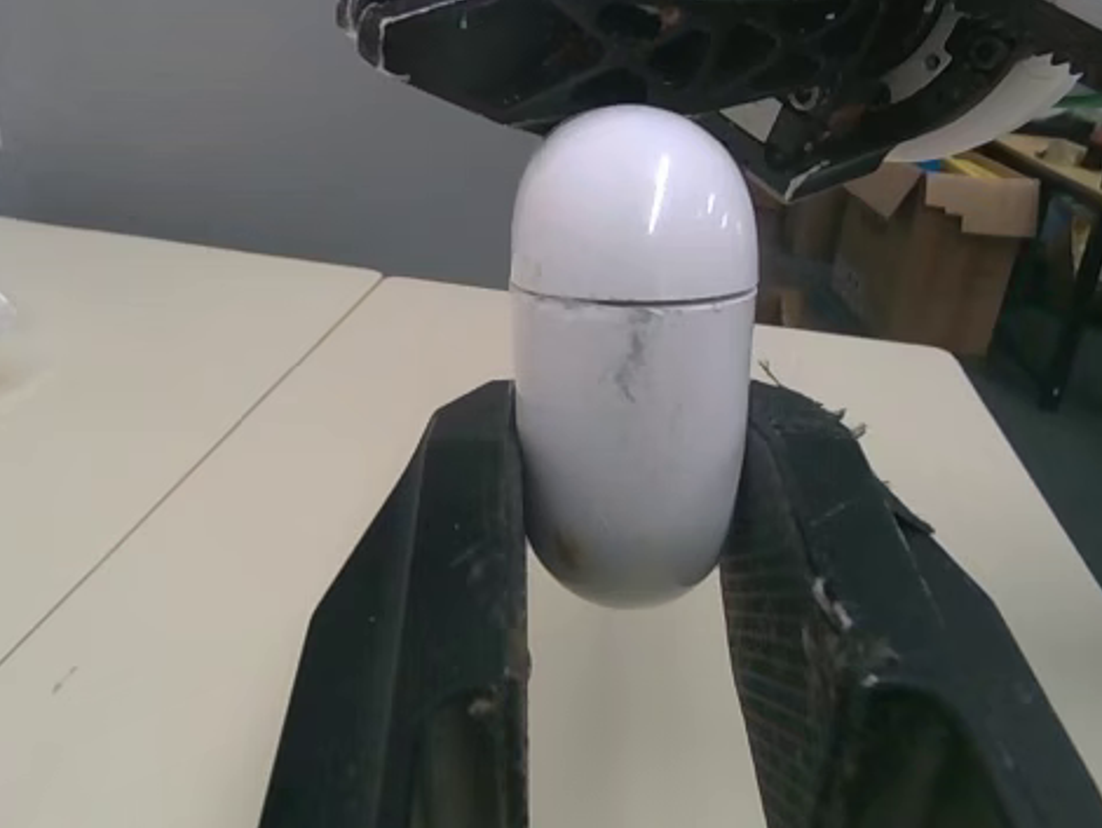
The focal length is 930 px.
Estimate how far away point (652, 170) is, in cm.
7.6
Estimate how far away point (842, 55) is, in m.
0.13
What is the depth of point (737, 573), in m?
0.08
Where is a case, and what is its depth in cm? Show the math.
Position in the image: (634, 355)
Edges: (633, 106), (633, 606)
Size in the image = 606 - 106 = 500 px
Physical size ≈ 4.3 cm
Distance from the camera = focal length × physical size / size in the image = 930 × 4.3 / 500 = 8.0 cm
